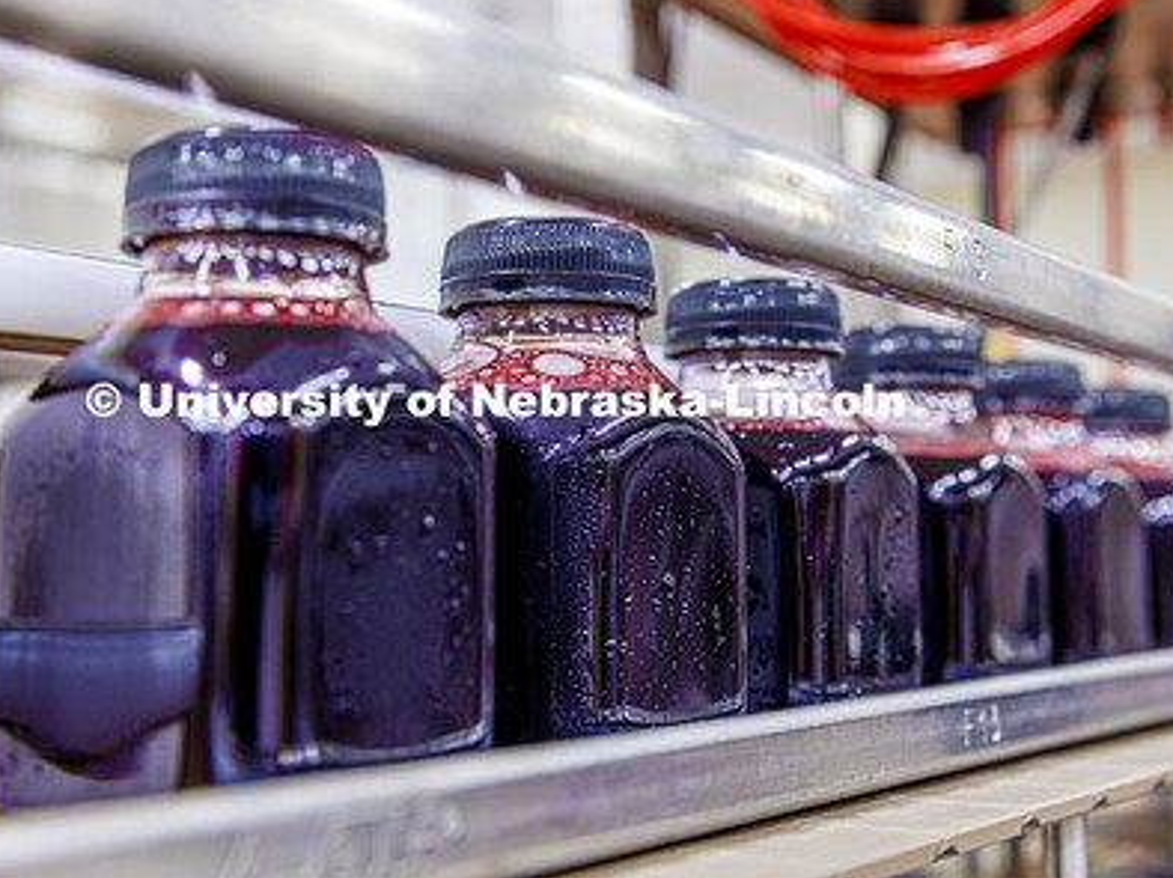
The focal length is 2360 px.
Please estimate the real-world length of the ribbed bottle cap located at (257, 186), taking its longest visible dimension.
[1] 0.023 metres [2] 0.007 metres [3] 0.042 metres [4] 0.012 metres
3
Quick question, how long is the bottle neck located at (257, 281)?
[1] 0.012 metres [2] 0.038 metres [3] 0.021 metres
2
